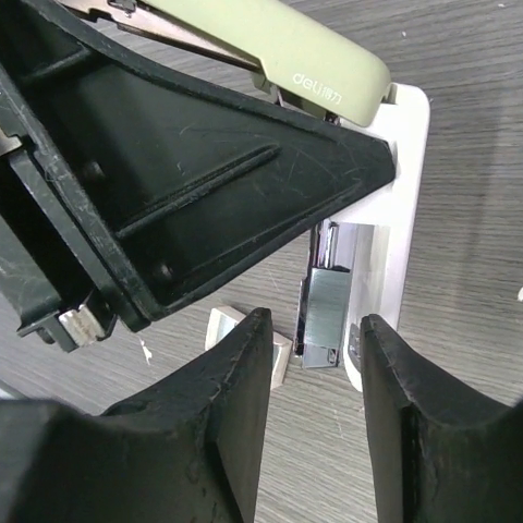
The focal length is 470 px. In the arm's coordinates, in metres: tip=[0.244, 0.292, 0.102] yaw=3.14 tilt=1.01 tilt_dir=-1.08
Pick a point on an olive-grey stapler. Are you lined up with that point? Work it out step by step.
Olive-grey stapler: pixel (287, 46)
Where the gripper would land if lowered straight down: (320, 323)
Gap right in the image ≈ 0.009 m (measured parallel to the ground, though from here the point appears left of the landing spot)
Gap up in the image ≈ 0.076 m
Image right, in the arm's axes = (cos(yaw), sin(yaw)) = (cos(3.14), sin(3.14)) = (-1.000, 0.002)
Image up, in the arm's axes = (-sin(yaw), cos(yaw)) = (-0.002, -1.000)
Move = gap right · image right + gap up · image up = 0.009 · (-1.000, 0.002) + 0.076 · (-0.002, -1.000) = (-0.009, -0.076) m
Target = tip + move = (0.244, 0.292) + (-0.009, -0.076) = (0.235, 0.216) m
Distance to move = √((-0.009)² + (-0.076)²) = 0.077 m
Lined up (within 0.02 m)? 0.077 ≥ 0.02, so no
